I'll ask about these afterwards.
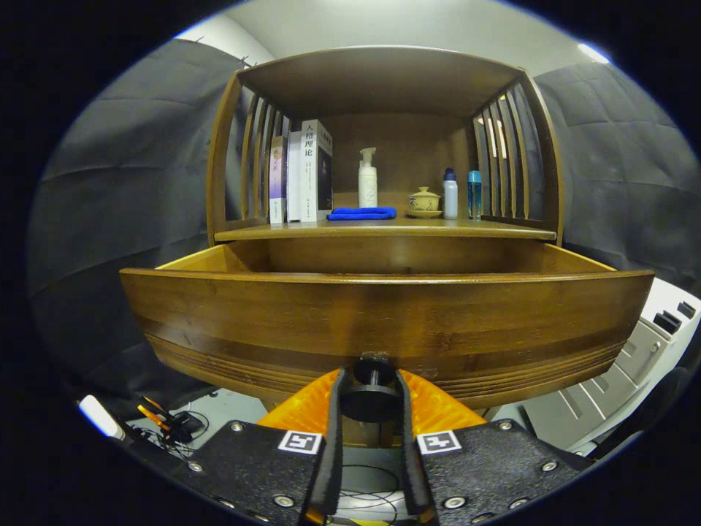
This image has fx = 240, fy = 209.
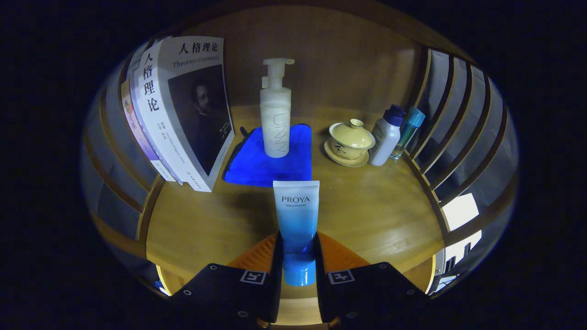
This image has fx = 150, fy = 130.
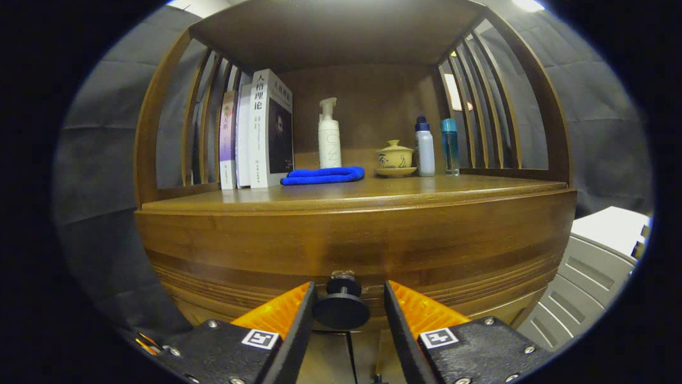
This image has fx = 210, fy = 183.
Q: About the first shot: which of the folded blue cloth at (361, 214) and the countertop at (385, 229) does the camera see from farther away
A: The folded blue cloth is further away.
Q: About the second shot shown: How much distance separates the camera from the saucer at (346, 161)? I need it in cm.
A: Depth: 25.5 cm.
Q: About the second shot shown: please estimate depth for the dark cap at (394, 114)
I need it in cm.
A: The depth is 19.1 cm.
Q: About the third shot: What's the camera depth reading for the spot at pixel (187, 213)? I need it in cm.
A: Looks like 16.5 cm.
